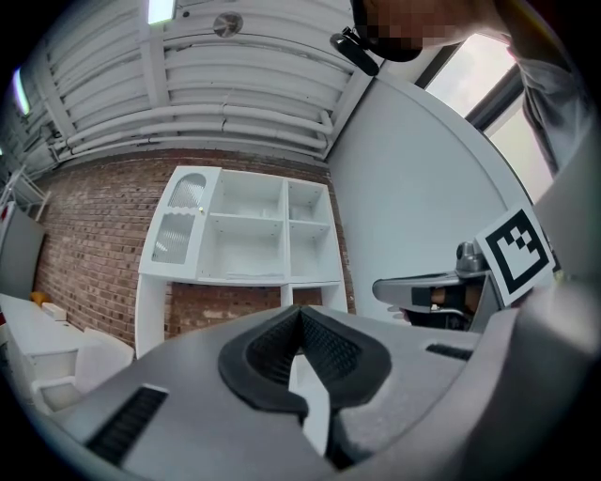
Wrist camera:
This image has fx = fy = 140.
### how much deeper in the frame is pixel column 363, row 174 than pixel column 291, row 211
Roughly is fine. Don't use digits.
one hundred eighty-nine millimetres

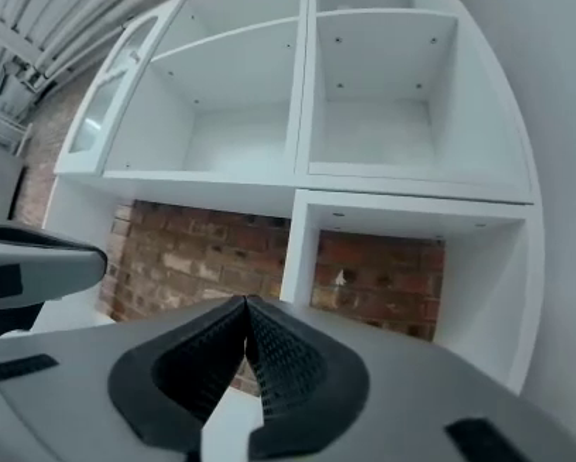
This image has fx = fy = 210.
### how much deeper in the frame is pixel column 384, row 300 than pixel column 393, row 208
Roughly is fine. Don't use digits.
two hundred seventy-four millimetres

